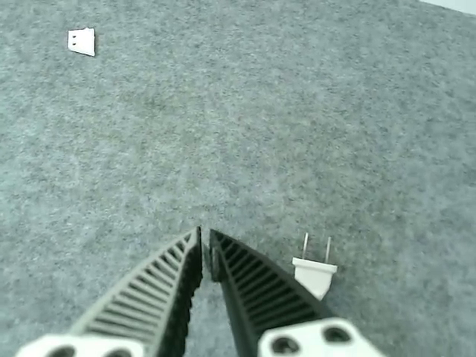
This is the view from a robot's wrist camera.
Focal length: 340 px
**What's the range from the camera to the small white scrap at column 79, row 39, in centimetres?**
~23.6 cm

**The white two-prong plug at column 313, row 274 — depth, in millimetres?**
~171 mm

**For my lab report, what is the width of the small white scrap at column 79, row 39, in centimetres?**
~1.8 cm

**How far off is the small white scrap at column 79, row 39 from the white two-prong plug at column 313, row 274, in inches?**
~8.5 in

